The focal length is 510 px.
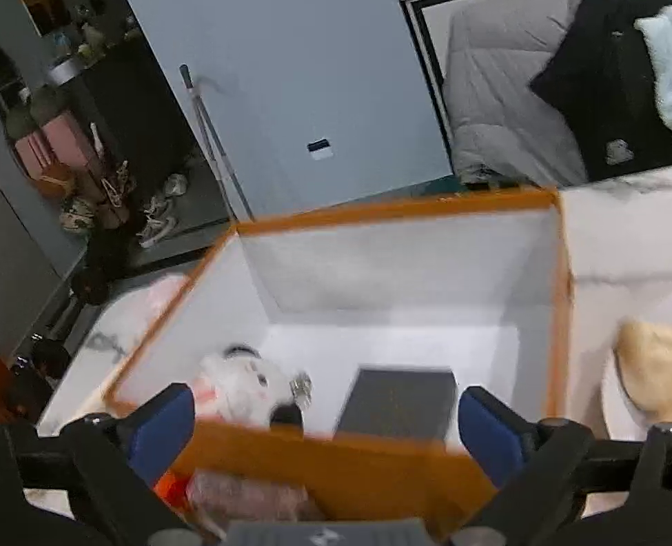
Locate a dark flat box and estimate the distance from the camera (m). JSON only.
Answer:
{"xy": [399, 402], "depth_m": 0.358}

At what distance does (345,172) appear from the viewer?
80.38 inches

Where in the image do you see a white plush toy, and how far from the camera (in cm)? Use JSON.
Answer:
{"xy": [240, 381], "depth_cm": 38.4}

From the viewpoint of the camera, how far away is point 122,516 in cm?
6.1

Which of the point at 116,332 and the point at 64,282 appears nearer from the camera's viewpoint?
the point at 116,332

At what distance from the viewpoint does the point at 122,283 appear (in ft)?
8.09

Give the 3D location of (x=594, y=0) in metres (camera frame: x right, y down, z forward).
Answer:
(0.414, -0.434, 0.665)

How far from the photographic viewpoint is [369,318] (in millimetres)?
488

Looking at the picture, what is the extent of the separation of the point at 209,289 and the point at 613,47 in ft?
1.81

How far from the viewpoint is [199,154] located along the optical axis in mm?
3612

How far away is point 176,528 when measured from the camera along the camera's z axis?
0.06 meters

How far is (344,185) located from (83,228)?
1.55 meters

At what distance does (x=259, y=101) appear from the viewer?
1867mm

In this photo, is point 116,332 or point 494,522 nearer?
point 494,522

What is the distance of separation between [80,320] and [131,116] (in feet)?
4.50

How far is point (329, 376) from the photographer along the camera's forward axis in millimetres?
446

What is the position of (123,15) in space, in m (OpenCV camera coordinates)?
(-1.628, -1.978, 3.375)

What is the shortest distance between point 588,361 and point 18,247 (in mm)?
2707

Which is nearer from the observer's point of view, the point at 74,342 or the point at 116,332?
the point at 116,332
